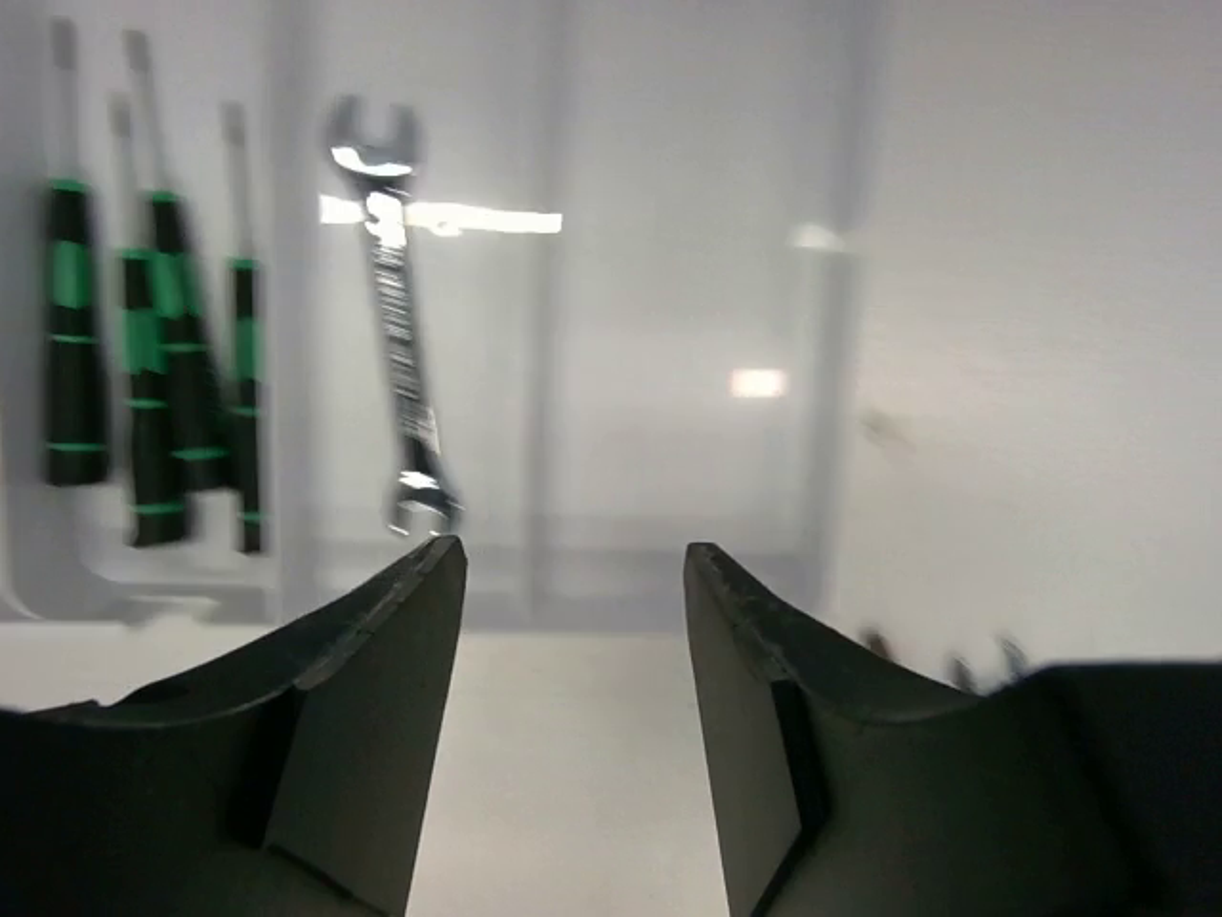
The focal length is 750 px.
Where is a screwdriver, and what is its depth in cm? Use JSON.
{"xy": [73, 411], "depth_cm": 23.7}
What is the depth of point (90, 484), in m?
0.244
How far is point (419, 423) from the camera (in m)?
0.255
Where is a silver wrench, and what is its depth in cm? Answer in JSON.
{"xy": [379, 172], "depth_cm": 24.1}
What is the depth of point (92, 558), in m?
0.257
